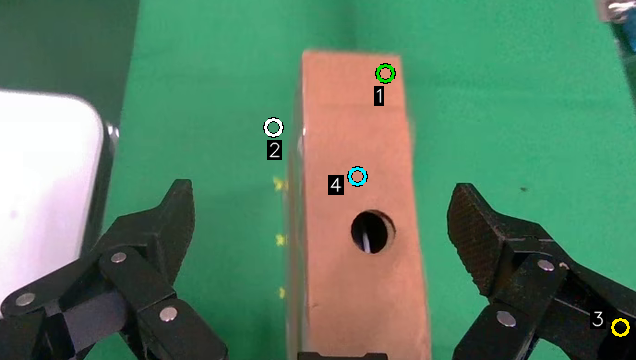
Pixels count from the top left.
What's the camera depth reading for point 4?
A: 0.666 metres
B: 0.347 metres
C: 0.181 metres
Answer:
C
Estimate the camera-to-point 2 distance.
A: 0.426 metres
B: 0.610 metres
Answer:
A
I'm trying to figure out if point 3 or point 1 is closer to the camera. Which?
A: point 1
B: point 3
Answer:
B
